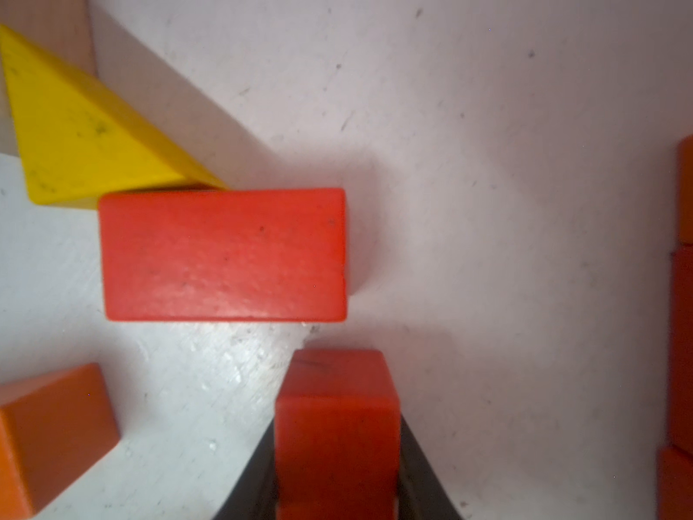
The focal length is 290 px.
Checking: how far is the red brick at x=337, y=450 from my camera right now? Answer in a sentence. From the viewpoint of this photo, the red brick at x=337, y=450 is 66 millimeters away.
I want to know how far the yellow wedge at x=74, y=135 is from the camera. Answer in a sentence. The yellow wedge at x=74, y=135 sits 69 millimeters from the camera.
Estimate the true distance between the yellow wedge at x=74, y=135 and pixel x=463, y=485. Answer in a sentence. A straight line from the yellow wedge at x=74, y=135 to pixel x=463, y=485 would be 148 millimeters long.
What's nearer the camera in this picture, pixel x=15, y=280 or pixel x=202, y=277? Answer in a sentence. From the camera's viewpoint, the closer of pixel x=15, y=280 and pixel x=202, y=277 is pixel x=202, y=277.
